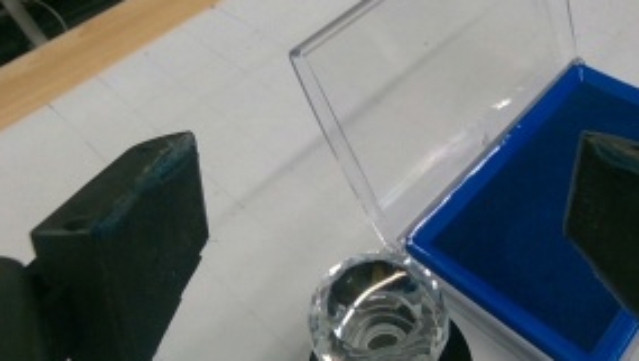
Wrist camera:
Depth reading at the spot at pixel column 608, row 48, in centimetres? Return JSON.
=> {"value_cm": 25.4}
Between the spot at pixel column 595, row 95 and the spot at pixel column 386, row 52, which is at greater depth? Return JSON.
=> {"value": "spot at pixel column 595, row 95"}
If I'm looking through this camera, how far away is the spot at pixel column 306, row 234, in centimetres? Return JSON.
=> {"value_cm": 21.4}
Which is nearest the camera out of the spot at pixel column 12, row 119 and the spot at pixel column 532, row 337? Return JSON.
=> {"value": "spot at pixel column 532, row 337"}
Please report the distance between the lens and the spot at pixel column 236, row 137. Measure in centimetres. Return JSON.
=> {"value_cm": 25.8}
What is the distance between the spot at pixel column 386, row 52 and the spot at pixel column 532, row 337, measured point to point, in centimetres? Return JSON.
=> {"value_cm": 10.9}
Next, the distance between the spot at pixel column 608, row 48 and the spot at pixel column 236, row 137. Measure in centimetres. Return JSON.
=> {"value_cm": 20.7}
